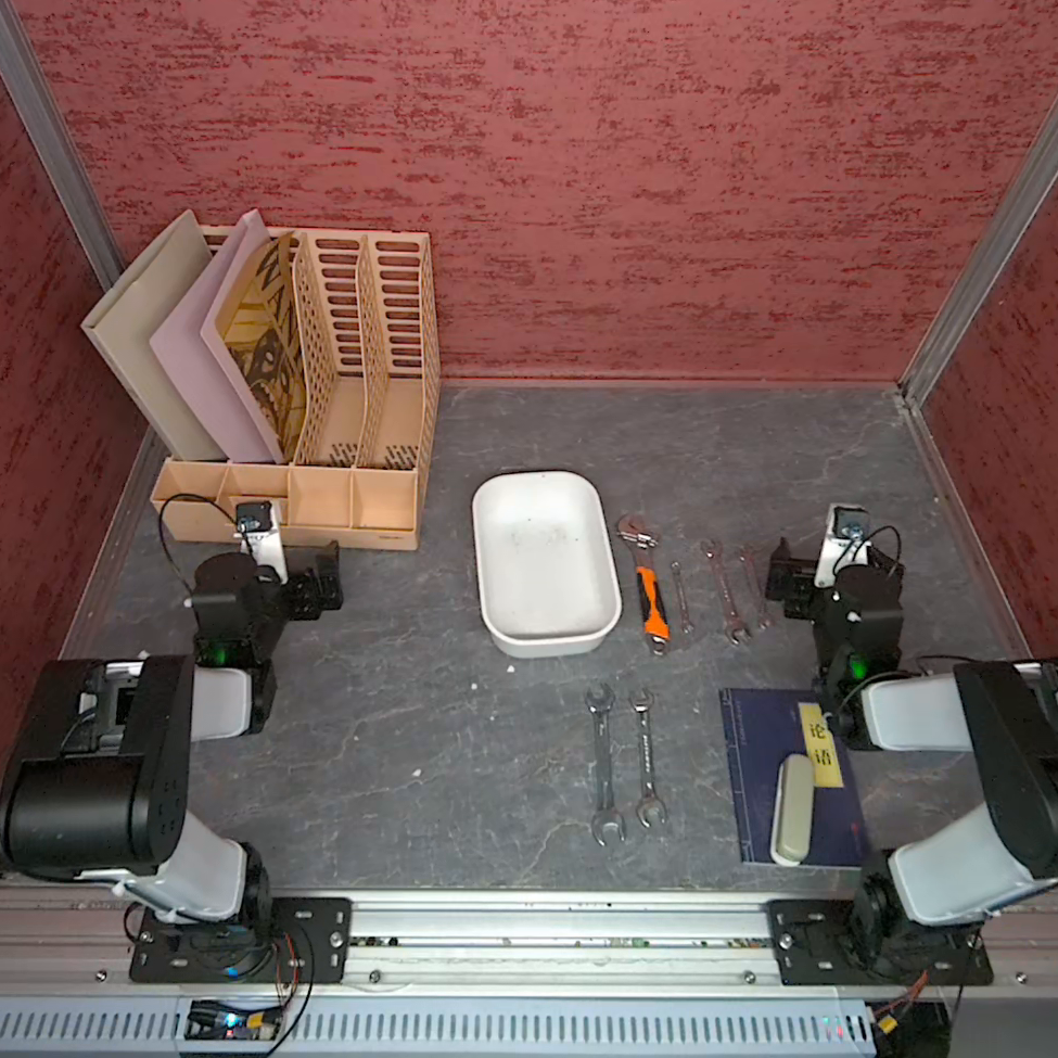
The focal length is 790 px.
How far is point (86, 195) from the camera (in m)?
0.992
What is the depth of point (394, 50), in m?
0.868
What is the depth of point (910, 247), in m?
1.079
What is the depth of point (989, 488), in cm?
109.9
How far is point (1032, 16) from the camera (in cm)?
85.0
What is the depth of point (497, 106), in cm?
91.8
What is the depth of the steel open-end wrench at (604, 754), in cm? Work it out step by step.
Real size ~ 15.0 cm
Endpoints: (600, 683), (607, 825)
Size in the image = sqrt((607 - 600)**2 + (825 - 683)**2) = 142 px
Depth = focal length * real size / size in the image = 790 * 15.0 / 142 = 83.5 cm
